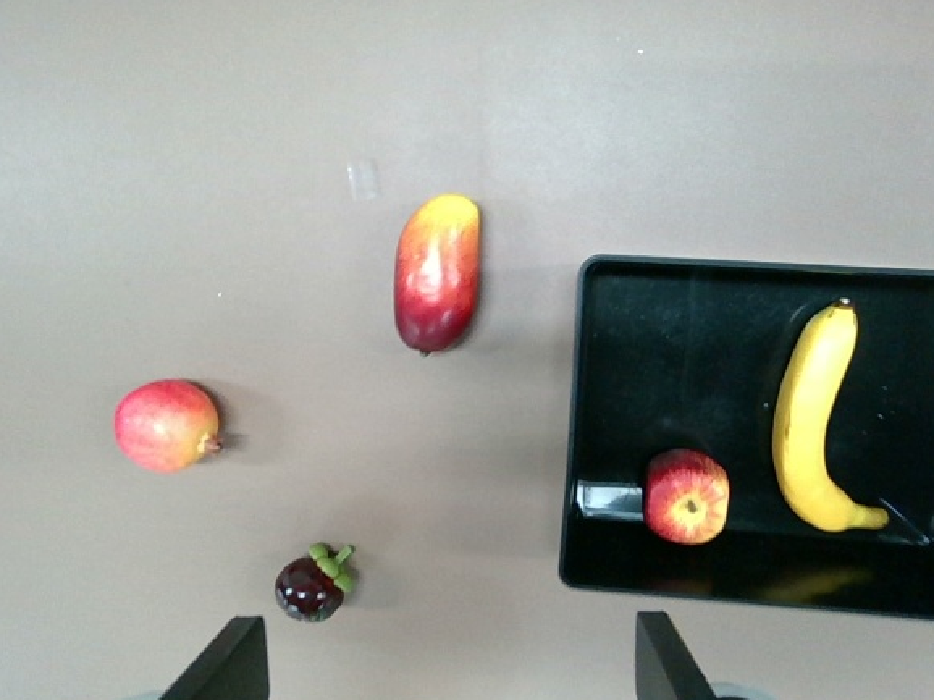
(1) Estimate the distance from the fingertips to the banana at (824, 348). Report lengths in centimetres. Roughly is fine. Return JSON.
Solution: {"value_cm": 40}
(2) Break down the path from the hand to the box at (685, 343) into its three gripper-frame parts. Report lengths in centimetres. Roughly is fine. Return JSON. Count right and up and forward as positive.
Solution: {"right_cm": 16, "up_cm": 7, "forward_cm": 35}
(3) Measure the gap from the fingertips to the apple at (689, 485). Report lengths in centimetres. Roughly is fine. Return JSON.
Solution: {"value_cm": 35}
